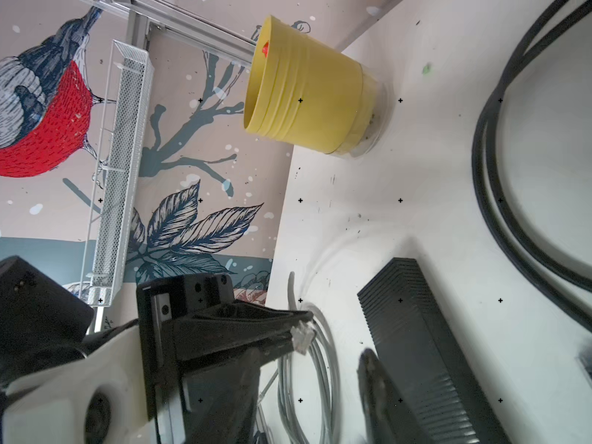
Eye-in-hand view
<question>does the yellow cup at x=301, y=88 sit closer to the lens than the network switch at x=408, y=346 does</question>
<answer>nope</answer>
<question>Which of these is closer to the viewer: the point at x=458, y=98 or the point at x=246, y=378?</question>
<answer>point at x=246, y=378</answer>
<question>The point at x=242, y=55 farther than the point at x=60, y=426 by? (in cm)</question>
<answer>49.3</answer>
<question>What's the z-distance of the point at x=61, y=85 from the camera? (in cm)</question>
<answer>50.8</answer>
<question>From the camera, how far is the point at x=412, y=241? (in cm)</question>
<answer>23.8</answer>
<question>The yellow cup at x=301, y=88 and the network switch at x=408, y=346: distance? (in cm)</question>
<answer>24.3</answer>
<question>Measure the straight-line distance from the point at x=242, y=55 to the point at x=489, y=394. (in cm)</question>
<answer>67.6</answer>
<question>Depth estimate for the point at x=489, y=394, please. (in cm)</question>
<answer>16.2</answer>
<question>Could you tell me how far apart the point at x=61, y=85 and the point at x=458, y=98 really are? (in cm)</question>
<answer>68.4</answer>
